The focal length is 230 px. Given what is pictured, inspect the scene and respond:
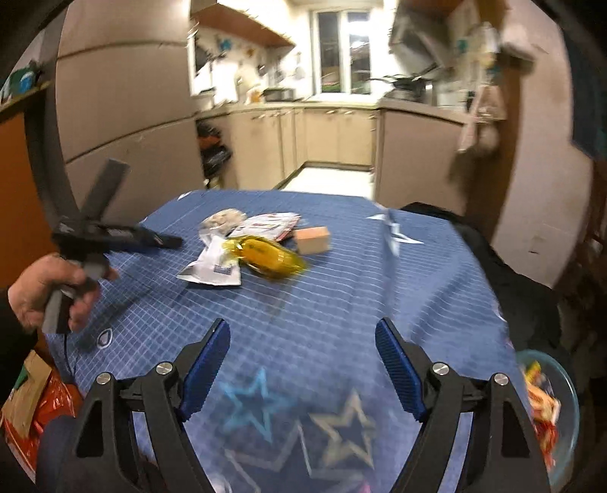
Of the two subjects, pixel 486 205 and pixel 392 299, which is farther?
pixel 486 205

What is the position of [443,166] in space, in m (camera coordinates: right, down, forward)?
(0.702, -0.467, 0.953)

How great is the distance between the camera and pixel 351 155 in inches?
95.65

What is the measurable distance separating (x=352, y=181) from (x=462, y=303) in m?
2.102

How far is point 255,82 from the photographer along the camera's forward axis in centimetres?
206.0

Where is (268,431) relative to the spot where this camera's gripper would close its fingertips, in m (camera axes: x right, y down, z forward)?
(-0.031, 0.113, 0.032)

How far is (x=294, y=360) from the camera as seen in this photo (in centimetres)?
22.1

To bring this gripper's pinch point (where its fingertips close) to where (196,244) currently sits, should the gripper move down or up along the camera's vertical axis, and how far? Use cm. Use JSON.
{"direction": "up", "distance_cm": 6.5}

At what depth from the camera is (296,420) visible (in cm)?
17.0

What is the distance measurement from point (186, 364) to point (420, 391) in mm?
90

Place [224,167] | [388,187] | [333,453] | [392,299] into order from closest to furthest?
[333,453] → [392,299] → [388,187] → [224,167]

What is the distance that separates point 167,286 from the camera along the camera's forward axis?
1.022ft

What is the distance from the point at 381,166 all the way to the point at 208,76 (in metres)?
1.625

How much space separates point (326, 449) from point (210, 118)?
149.7 centimetres

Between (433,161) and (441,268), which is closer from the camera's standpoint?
(441,268)

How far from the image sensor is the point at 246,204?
53.2 centimetres

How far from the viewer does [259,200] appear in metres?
0.548

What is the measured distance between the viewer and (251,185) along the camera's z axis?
1.516 metres

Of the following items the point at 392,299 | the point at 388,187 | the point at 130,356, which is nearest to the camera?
the point at 130,356

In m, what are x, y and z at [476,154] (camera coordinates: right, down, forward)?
(0.747, -0.453, 0.727)

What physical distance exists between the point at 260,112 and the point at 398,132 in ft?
3.211

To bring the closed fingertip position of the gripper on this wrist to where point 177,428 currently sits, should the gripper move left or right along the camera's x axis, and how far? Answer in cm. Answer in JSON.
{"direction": "left", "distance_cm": 3.8}

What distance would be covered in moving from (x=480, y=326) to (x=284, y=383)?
316mm

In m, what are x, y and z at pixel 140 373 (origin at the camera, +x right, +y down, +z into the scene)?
(-0.186, 0.130, 0.195)

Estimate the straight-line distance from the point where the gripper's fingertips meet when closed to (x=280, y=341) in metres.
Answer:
0.126

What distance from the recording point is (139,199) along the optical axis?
0.630 m

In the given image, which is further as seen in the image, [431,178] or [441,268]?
[431,178]
